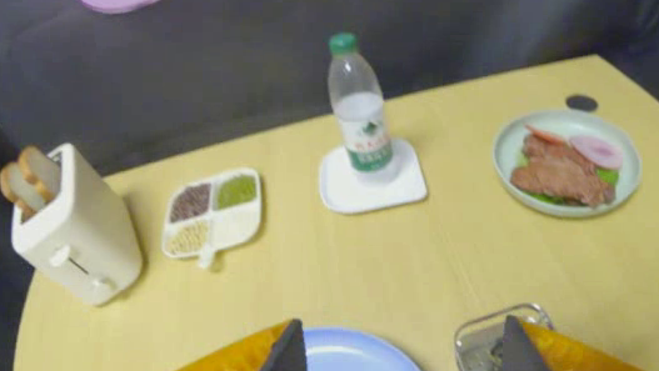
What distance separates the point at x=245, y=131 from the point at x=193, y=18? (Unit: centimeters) 30.4 cm
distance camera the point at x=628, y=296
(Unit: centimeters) 34.8 cm
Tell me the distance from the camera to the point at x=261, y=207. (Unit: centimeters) 60.9 cm
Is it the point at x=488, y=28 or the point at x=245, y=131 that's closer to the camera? the point at x=488, y=28
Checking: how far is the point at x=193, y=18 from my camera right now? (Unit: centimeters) 66.5 cm
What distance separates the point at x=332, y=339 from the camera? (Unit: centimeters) 39.4 cm
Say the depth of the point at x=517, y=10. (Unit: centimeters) 68.5 cm
